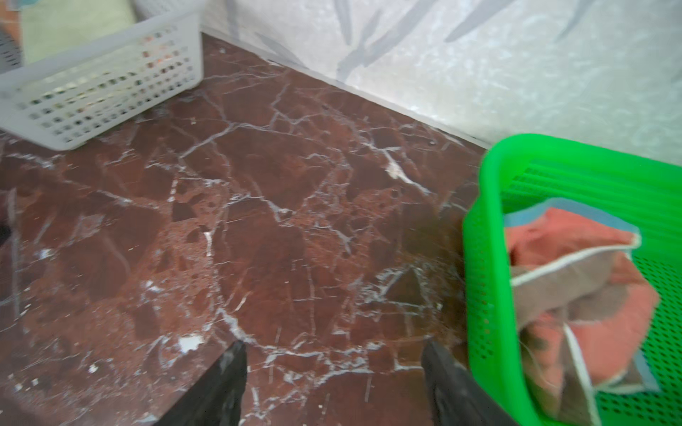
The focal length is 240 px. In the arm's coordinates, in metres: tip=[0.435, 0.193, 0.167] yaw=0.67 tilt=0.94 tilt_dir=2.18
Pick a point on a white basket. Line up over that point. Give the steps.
White basket: pixel (67, 96)
Where the gripper would land: (316, 348)
Error right in the image: about -0.253 m
Error up in the image: about 0.208 m
Image right, in the arm's axes = (cos(yaw), sin(yaw)) = (cos(0.67), sin(0.67)) = (0.784, 0.621)
Image up, in the arm's axes = (-sin(yaw), cos(yaw)) = (-0.621, 0.784)
Move = error right * image right + error up * image up = -0.253 * (0.784, 0.621) + 0.208 * (-0.621, 0.784) = (-0.328, 0.006) m
New position = tip + move = (0.435, 0.193) + (-0.328, 0.006) = (0.107, 0.199) m
Distance to move = sqrt((-0.328)^2 + 0.006^2) = 0.328 m
Lined up to begin with (within 0.02 m)? 0.328 >= 0.02, so no
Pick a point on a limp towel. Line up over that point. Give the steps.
Limp towel: pixel (586, 300)
Where the gripper would land: (316, 348)
Error right in the image: about 0.260 m
Error up in the image: about 0.037 m
Image right, in the arm's axes = (cos(yaw), sin(yaw)) = (cos(0.67), sin(0.67)) = (0.784, 0.621)
Image up, in the arm's axes = (-sin(yaw), cos(yaw)) = (-0.621, 0.784)
Move = error right * image right + error up * image up = 0.260 * (0.784, 0.621) + 0.037 * (-0.621, 0.784) = (0.181, 0.190) m
New position = tip + move = (0.435, 0.193) + (0.181, 0.190) = (0.616, 0.383) m
Distance to move = sqrt(0.181^2 + 0.190^2) = 0.262 m
Lined up to begin with (within 0.02 m)? 0.262 >= 0.02, so no
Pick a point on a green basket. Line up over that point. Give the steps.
Green basket: pixel (534, 167)
Where the gripper would land: (316, 348)
Error right in the image: about 0.227 m
Error up in the image: about 0.161 m
Image right, in the arm's axes = (cos(yaw), sin(yaw)) = (cos(0.67), sin(0.67)) = (0.784, 0.621)
Image up, in the arm's axes = (-sin(yaw), cos(yaw)) = (-0.621, 0.784)
Move = error right * image right + error up * image up = 0.227 * (0.784, 0.621) + 0.161 * (-0.621, 0.784) = (0.078, 0.267) m
New position = tip + move = (0.435, 0.193) + (0.078, 0.267) = (0.513, 0.460) m
Distance to move = sqrt(0.078^2 + 0.267^2) = 0.278 m
Lined up to begin with (within 0.02 m)? 0.278 >= 0.02, so no
